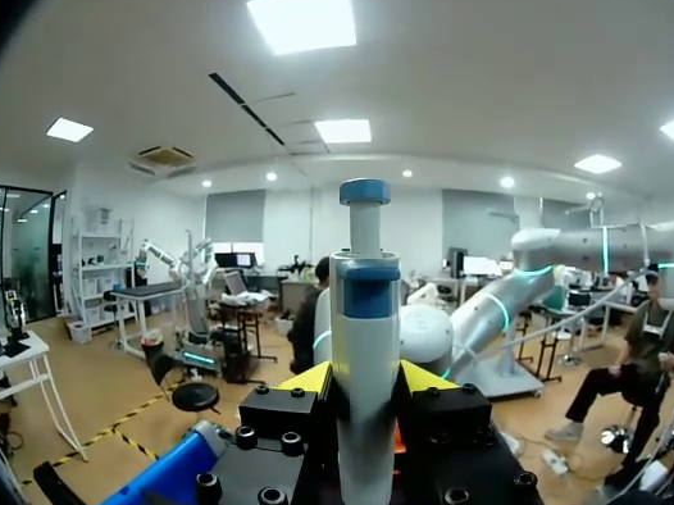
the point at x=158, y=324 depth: 13 ft
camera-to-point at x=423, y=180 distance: 15 ft
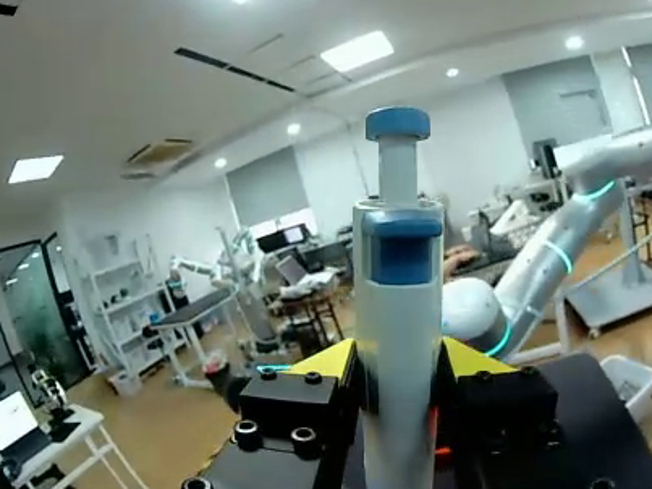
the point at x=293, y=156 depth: 19 ft
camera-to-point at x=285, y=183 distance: 20 ft
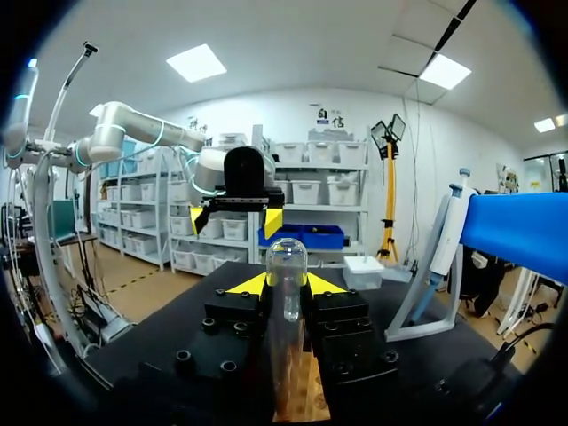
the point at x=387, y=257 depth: 5 ft
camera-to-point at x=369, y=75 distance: 6 ft
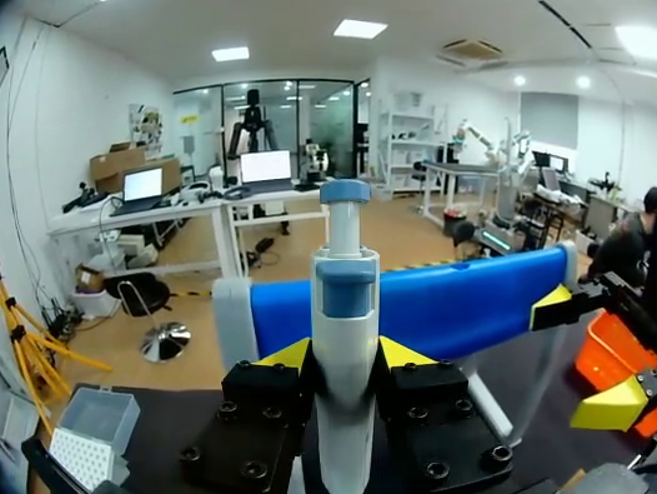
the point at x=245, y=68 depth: 14 ft
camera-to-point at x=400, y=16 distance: 7 ft
